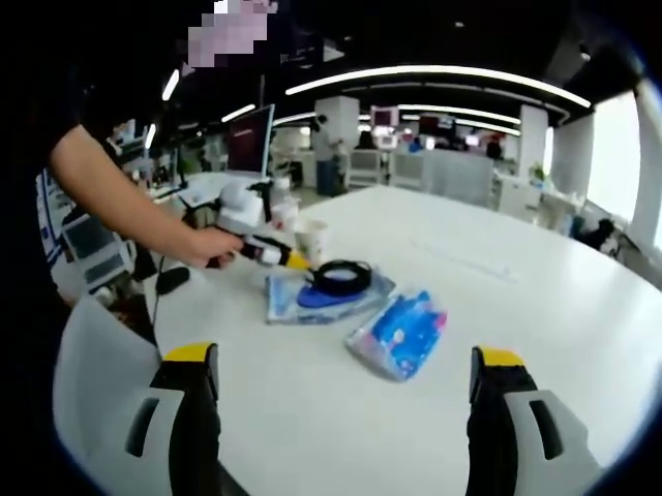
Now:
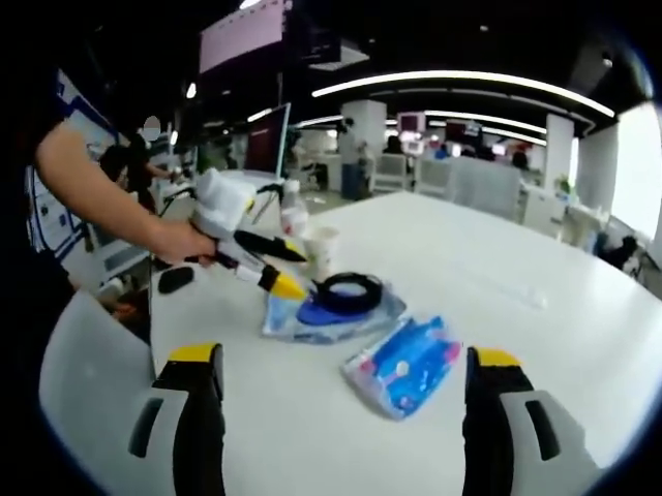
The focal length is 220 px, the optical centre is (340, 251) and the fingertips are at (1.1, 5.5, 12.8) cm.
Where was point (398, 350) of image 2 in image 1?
[393, 322]
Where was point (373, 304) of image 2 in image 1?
[365, 285]
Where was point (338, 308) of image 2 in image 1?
[334, 291]
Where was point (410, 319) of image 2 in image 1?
[399, 296]
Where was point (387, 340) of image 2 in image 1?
[382, 314]
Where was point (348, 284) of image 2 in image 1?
[340, 270]
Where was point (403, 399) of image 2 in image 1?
[404, 362]
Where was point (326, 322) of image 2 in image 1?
[324, 304]
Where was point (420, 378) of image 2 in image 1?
[415, 344]
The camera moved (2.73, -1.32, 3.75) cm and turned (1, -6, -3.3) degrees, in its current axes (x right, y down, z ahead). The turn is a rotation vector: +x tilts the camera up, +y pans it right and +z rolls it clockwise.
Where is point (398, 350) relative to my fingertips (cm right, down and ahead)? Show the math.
Match in image 1: (393, 322)
Lens distortion: too large to triangulate
Estimated depth ≈ 23.0 cm
Right of the camera ≈ 6.7 cm
Down from the camera ≈ 11.5 cm
Offset = (right, down, depth) − fingertips = (6.7, 11.5, 23.0) − (1.1, 5.5, 12.8) = (5.6, 6.0, 10.2) cm
Between the fingers? no
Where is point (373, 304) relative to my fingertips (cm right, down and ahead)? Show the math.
Match in image 1: (365, 285)
Lens distortion: too large to triangulate
Estimated depth ≈ 33.2 cm
Right of the camera ≈ 5.1 cm
Down from the camera ≈ 8.3 cm
Offset = (right, down, depth) − fingertips = (5.1, 8.3, 33.2) − (1.1, 5.5, 12.8) = (4.0, 2.8, 20.4) cm
Between the fingers? no
